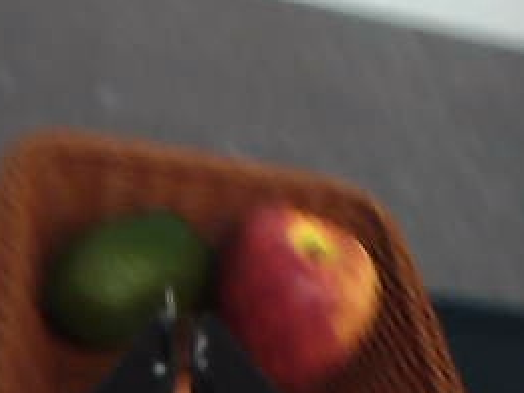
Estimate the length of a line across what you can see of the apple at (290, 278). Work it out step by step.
Actual size ≈ 7.6 cm
Opposite edges: (243, 219), (353, 357)
Size in the image = sqrt((353 - 243)^2 + (357 - 219)^2) = 176 px
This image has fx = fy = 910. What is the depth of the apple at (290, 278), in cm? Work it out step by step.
Depth = focal length * actual size / size in the image = 910 * 7.6 / 176 = 39.3 cm
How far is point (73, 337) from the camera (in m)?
0.39
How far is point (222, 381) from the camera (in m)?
0.10
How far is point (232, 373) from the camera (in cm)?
10.7
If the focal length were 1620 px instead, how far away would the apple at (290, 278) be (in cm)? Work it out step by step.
Depth = focal length * actual size / size in the image = 1620 * 7.6 / 176 = 70.0 cm
